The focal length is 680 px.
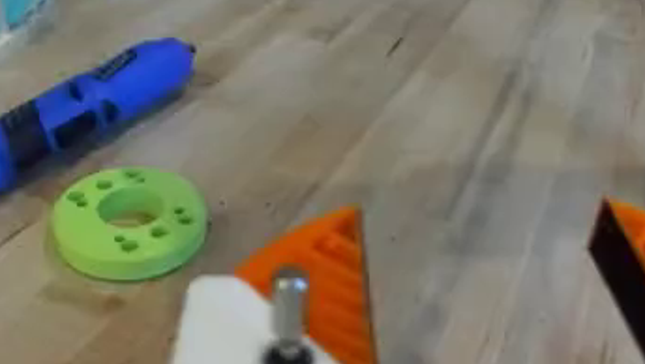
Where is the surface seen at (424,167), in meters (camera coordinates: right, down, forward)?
(0.076, -0.010, 0.506)

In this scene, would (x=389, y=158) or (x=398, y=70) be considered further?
(x=398, y=70)

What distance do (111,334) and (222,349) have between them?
0.757ft

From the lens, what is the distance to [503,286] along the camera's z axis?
1.356 ft

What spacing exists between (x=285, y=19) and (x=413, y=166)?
26.9 cm

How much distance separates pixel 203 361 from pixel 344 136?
1.307 ft

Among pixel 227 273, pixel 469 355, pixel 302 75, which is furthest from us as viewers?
pixel 302 75

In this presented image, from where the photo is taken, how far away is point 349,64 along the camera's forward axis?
2.071 feet

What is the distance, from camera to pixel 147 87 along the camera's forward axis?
0.504 m

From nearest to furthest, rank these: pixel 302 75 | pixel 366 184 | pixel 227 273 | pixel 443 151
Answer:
pixel 227 273 < pixel 366 184 < pixel 443 151 < pixel 302 75

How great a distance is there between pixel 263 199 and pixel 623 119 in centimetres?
34.1

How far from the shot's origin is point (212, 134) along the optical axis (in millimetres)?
515

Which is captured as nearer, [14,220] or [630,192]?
[14,220]

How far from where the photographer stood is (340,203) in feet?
1.515

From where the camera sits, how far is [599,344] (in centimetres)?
38.3

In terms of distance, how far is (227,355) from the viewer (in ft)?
0.466

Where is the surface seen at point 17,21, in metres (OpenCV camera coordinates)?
(-0.261, -0.137, 0.584)

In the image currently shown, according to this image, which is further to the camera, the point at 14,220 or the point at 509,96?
the point at 509,96

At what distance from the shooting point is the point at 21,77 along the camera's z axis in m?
0.554

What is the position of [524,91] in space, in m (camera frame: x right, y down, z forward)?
(0.184, -0.083, 0.624)

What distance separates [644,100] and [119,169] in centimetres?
47.7

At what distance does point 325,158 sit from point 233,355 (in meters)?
0.367

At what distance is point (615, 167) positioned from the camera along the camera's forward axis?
533mm
